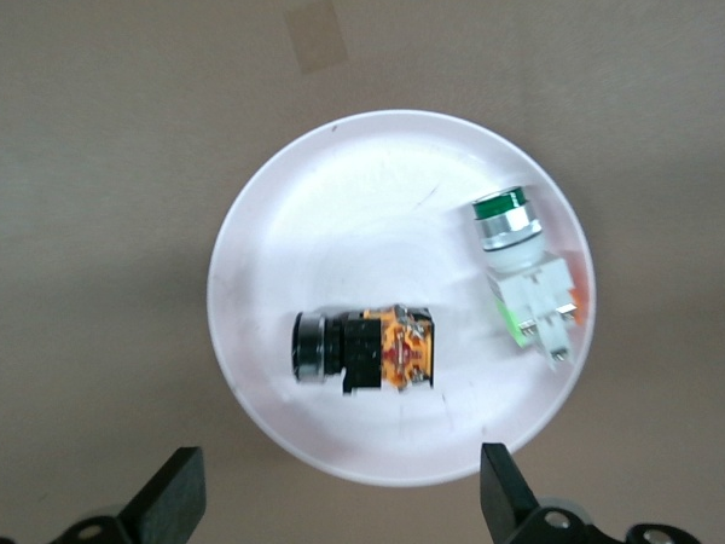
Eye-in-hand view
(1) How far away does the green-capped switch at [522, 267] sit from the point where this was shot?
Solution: I'd say 20.4 centimeters.
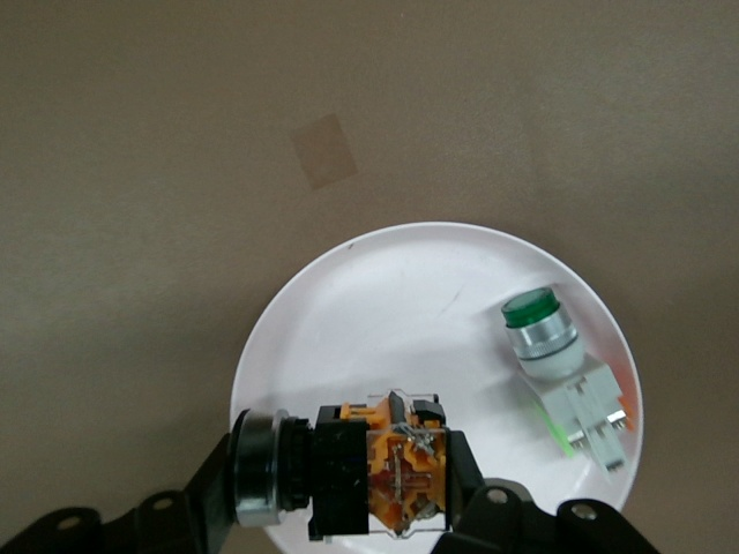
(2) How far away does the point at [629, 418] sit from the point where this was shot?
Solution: I'd say 18.0 centimeters.
